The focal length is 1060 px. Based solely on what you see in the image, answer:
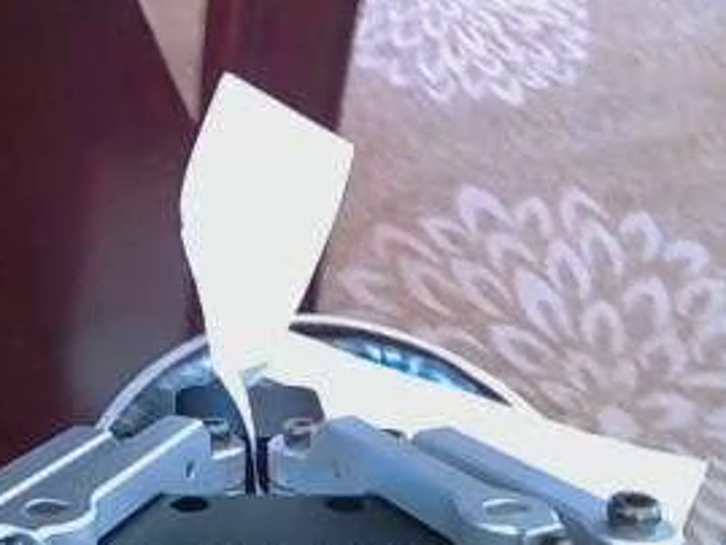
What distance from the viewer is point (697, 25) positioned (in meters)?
1.142

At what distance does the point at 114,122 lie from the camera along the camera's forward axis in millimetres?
756

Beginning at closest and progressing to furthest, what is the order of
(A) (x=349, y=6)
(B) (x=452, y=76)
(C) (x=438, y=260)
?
(A) (x=349, y=6), (C) (x=438, y=260), (B) (x=452, y=76)

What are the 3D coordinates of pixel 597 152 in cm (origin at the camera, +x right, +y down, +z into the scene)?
(20.7, -11.0, 98.2)

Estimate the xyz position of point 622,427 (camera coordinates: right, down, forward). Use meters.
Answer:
(0.180, 0.108, 0.805)

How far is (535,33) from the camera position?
107.0cm

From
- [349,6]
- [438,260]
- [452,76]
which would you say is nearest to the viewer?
[349,6]

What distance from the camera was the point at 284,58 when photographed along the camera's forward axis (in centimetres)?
48.3

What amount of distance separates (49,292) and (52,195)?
0.080m

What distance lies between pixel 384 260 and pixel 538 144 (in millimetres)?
216

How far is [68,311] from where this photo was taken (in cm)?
65.3

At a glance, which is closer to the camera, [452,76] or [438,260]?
[438,260]

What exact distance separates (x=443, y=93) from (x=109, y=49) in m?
0.325

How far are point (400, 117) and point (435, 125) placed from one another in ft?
0.104

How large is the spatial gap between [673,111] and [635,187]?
124mm

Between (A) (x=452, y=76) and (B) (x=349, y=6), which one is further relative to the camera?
(A) (x=452, y=76)

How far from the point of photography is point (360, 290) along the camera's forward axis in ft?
2.683

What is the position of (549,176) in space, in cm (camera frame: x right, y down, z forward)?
(15.8, -8.5, 94.6)

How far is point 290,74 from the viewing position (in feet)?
1.614

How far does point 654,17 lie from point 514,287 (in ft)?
1.418

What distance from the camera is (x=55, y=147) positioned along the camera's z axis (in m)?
0.727

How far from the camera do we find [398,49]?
0.999m
